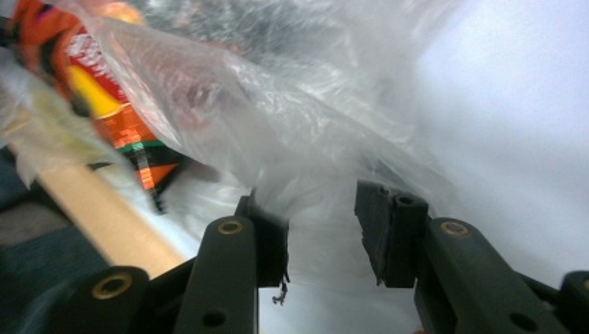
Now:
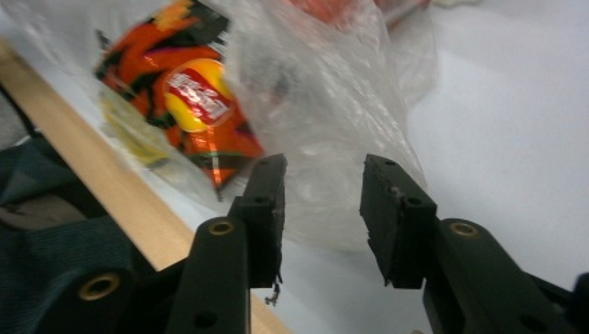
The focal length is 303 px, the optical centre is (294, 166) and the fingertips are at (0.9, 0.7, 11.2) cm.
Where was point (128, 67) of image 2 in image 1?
[27, 38]
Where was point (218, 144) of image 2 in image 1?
[140, 130]
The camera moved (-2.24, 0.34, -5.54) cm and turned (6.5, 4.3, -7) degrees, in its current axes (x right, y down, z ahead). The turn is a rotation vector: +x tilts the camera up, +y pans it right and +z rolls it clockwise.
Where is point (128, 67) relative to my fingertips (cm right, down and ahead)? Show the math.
Match in image 1: (27, 38)
Lens distortion: small
Without the rotation = (27, 38) rotated by (-6.5, -4.3, 7) degrees = (15, 36)
Disparity in x = 15 - 128 = -113 px
Pixels from centre = 15 - 294 = -279 px
Depth = (focal length · move right - pixels from centre · move ahead) / disparity = (303 · (-2.24) - (-279) · (-5.54)) / (-113) = (-678.72 - 1545.66) / (-113) = -2224.38 / (-113) = 19.7 cm
Right of the camera = (x - centre x) · depth / focal length = (128 - 294) · 19.7 / 303 = -10.8 cm
Down from the camera = (y - centre y) · depth / focal length = (67 - 166) · 19.7 / 303 = -6.4 cm
From the fingertips = (right, down, depth) - fingertips = (-10.8, -6.4, 19.7) - (0.9, 0.7, 11.2) = (-11.7, -7.1, 8.5) cm
Would the fingertips close on that exact spot? no
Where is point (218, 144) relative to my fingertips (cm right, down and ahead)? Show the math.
Match in image 1: (140, 130)
Lens distortion: small
Without the rotation = (140, 130) rotated by (-6.5, -4.3, 7) degrees = (116, 143)
Disparity in x = 116 - 218 = -102 px
Pixels from centre = 116 - 294 = -178 px
Depth = (focal length · move right - pixels from centre · move ahead) / disparity = (303 · (-2.24) - (-178) · (-5.54)) / (-102) = (-678.72 - 986.12) / (-102) = -1664.84 / (-102) = 16.3 cm
Right of the camera = (x - centre x) · depth / focal length = (218 - 294) · 16.3 / 303 = -4.1 cm
Down from the camera = (y - centre y) · depth / focal length = (144 - 166) · 16.3 / 303 = -1.2 cm
From the fingertips = (right, down, depth) - fingertips = (-4.1, -1.2, 16.3) - (0.9, 0.7, 11.2) = (-5.0, -1.9, 5.1) cm
Would the fingertips close on that exact spot? no
